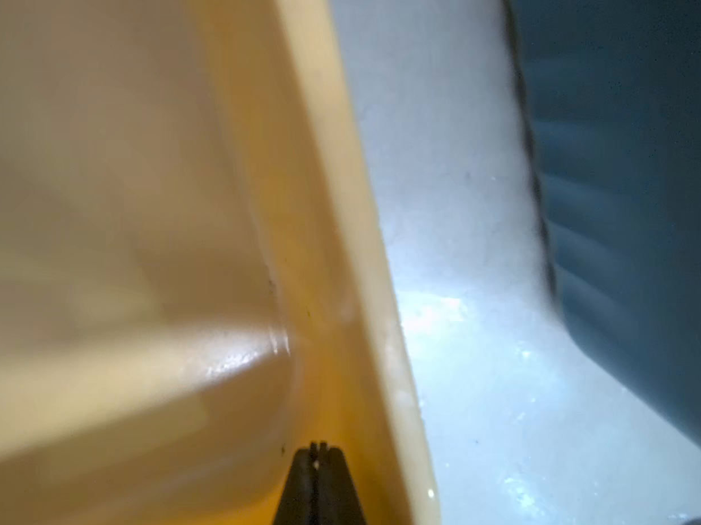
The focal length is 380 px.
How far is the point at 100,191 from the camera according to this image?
9.4 cm

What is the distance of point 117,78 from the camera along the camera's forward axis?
8.7 cm

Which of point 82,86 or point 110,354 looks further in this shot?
point 110,354

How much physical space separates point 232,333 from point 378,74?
8.4cm

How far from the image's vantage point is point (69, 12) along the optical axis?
0.080 m

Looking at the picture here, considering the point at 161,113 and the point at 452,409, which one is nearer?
the point at 161,113

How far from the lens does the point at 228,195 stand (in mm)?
103

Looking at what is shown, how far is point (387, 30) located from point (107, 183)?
83mm

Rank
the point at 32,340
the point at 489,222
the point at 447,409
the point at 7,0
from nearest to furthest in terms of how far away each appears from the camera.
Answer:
1. the point at 7,0
2. the point at 32,340
3. the point at 489,222
4. the point at 447,409

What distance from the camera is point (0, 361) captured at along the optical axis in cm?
10.0

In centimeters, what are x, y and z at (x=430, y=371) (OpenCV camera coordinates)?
(2.9, 3.7, 14.3)

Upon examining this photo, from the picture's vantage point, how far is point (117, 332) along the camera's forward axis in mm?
107

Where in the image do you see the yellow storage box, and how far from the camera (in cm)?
(93,218), 9.5 cm

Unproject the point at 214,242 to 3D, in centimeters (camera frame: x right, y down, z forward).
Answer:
(-3.9, -0.6, 10.7)

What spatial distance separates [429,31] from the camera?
105 millimetres

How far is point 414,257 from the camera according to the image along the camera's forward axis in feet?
0.413

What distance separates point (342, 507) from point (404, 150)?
8.7 centimetres
